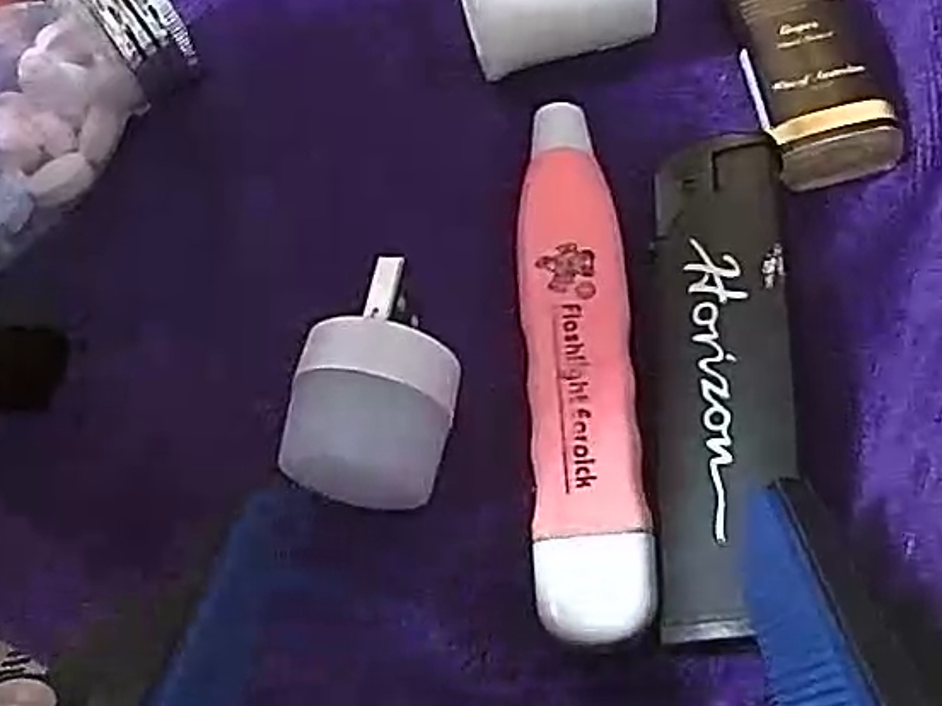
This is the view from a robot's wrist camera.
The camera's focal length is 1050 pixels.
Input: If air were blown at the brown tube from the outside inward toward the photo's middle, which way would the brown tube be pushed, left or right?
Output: left
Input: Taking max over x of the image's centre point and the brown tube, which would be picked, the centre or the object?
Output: the object
